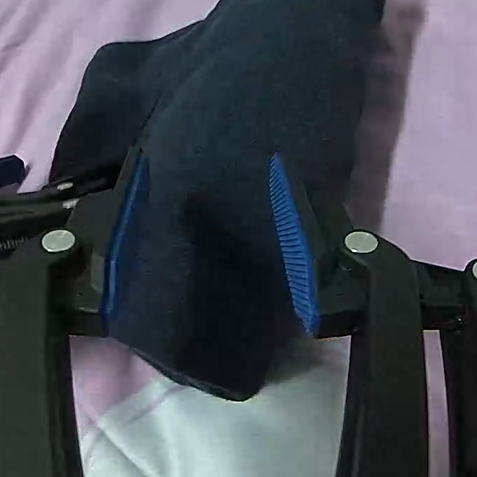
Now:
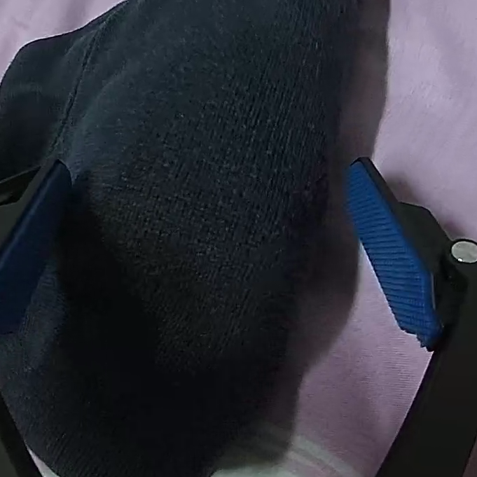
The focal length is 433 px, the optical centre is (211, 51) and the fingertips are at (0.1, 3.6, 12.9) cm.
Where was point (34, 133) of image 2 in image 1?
[113, 121]
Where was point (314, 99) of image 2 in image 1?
[344, 112]
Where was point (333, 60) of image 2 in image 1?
[358, 77]
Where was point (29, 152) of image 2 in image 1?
[108, 139]
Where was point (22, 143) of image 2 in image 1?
[104, 131]
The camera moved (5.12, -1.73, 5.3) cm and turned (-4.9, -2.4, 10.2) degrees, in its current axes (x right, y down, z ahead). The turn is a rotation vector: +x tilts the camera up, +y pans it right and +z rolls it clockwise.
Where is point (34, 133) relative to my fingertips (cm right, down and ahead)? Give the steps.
In image 1: (113, 121)
Lens distortion: too large to triangulate
Depth by eye ≈ 18.5 cm
Right of the camera ≈ -8.1 cm
Down from the camera ≈ 3.8 cm
Offset = (right, down, depth) − fingertips = (-8.1, 3.8, 18.5) − (0.1, 3.6, 12.9) = (-8.2, 0.2, 5.6) cm
Between the fingers? no
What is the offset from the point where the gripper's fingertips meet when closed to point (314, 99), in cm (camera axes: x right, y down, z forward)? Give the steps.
In image 1: (344, 112)
Lens distortion: too large to triangulate
Depth by eye ≈ 12.2 cm
Right of the camera = (x − centre x) × depth ÷ focal length = (314 − 211) × 12.2 ÷ 433 = 2.9 cm
Down from the camera = (y − centre y) × depth ÷ focal length = (99 − 51) × 12.2 ÷ 433 = 1.4 cm
Offset = (right, down, depth) − fingertips = (2.9, 1.4, 12.2) − (0.1, 3.6, 12.9) = (2.8, -2.2, -0.7) cm
Between the fingers? no
